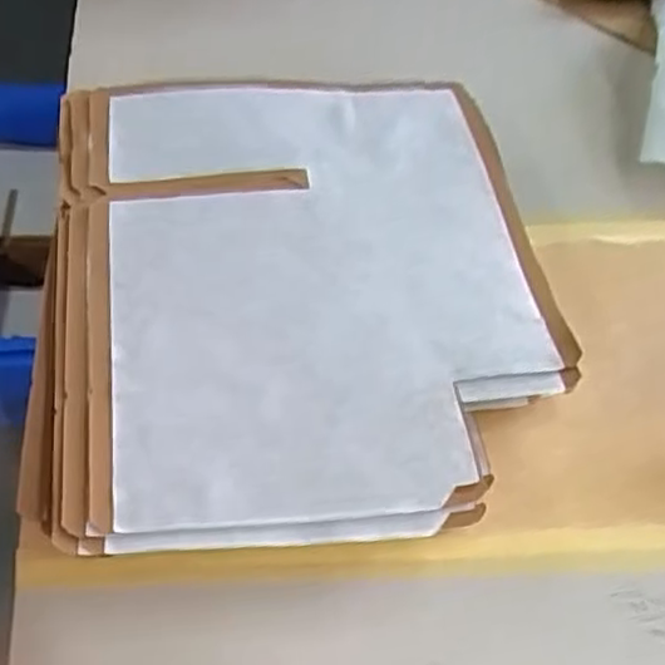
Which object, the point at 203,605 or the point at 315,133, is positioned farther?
the point at 315,133

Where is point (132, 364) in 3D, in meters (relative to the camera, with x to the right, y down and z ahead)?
(-0.079, 0.013, 0.331)

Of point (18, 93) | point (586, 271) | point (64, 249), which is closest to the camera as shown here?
point (64, 249)

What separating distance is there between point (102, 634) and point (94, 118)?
0.823 feet

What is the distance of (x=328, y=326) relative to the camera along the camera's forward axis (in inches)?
13.77

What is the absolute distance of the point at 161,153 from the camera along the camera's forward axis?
40.5 centimetres

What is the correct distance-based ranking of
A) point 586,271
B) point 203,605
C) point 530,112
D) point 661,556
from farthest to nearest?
point 530,112 → point 586,271 → point 661,556 → point 203,605

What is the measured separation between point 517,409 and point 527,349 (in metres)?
0.027

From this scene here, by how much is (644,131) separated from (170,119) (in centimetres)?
24.6

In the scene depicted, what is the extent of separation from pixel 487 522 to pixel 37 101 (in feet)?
3.944

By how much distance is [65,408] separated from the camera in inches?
12.55

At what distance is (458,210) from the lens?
0.396m

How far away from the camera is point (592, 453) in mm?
356

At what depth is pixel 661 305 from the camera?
414 millimetres

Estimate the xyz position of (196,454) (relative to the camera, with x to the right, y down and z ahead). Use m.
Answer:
(-0.050, 0.045, 0.306)

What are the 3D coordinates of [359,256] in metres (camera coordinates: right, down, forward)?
(0.011, -0.032, 0.374)

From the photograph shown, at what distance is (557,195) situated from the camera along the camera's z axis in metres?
0.445

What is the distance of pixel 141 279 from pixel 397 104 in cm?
17.2

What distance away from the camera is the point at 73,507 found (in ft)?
0.951

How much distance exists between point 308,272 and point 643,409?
0.509ft

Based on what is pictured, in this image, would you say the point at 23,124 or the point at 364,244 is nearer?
the point at 364,244

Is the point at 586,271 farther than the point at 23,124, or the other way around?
the point at 23,124

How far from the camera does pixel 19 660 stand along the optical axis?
281 mm
